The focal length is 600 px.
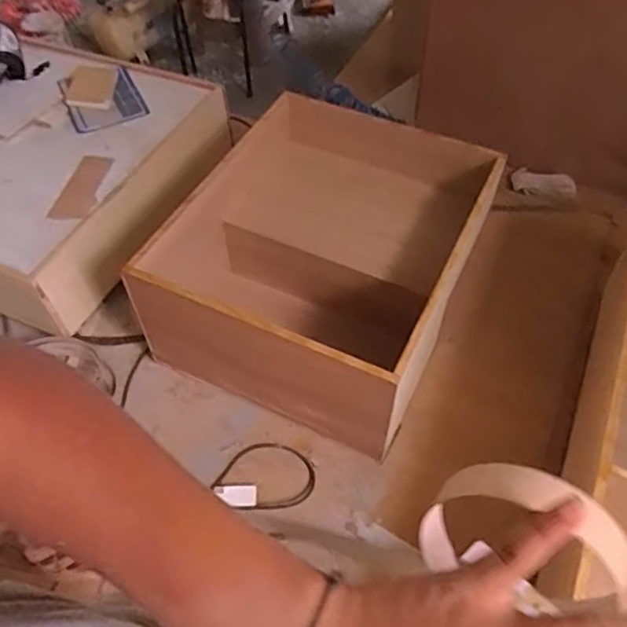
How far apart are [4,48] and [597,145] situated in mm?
2080

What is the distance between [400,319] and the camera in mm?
1550

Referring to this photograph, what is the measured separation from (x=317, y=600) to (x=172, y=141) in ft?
6.09

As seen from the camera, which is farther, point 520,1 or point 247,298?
point 520,1

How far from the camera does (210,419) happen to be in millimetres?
1552

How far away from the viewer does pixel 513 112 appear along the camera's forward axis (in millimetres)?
2294

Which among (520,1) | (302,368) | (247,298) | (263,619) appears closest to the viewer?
(263,619)

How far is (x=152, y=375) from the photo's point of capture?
5.432 ft

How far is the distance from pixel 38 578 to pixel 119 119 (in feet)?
5.95

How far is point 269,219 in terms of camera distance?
1854 mm

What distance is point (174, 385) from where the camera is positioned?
163.5 cm

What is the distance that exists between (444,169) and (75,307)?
1104mm

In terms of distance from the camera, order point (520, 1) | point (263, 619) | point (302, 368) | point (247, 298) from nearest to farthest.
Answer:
point (263, 619) → point (302, 368) → point (247, 298) → point (520, 1)

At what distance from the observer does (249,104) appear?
9.052 ft

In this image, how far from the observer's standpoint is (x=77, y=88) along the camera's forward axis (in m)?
2.02

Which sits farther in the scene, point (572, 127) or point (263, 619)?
point (572, 127)

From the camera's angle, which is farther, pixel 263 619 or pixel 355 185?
pixel 355 185

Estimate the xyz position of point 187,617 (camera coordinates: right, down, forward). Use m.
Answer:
(-0.053, 0.127, 0.249)

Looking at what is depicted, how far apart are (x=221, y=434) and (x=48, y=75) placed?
5.110ft

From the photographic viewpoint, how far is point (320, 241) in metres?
1.85

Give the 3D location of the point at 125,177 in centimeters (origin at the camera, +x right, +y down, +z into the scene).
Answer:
(-54.5, -39.3, 172.9)

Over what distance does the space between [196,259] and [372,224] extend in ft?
1.75

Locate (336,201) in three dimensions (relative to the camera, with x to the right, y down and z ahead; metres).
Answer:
(0.070, -0.339, 1.807)
